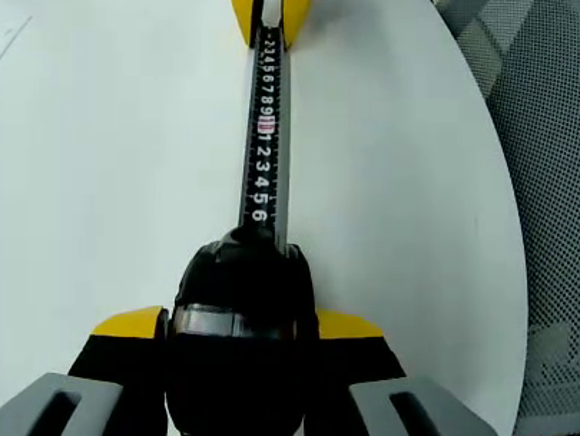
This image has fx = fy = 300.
Distance from camera to pixel column 421, row 372: does it exceed 0.35 m?
Answer: no
Distance from camera to pixel column 88, row 323: does it exceed 0.1 m?
Answer: yes
Distance from camera to pixel column 383, row 223: does it exceed 0.4 m?
Answer: no
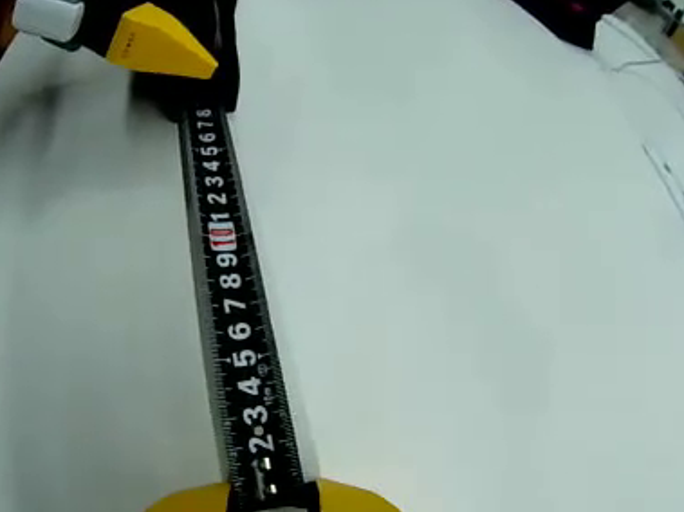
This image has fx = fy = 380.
Distance from camera to pixel column 361, row 6: does it exceed 0.2 m?
Answer: yes
Distance from camera to the blade located at column 228, row 303: does it exceed 0.2 m?
Answer: no
Distance from camera to pixel column 396, row 410: does it exceed 0.073 m?
Answer: yes
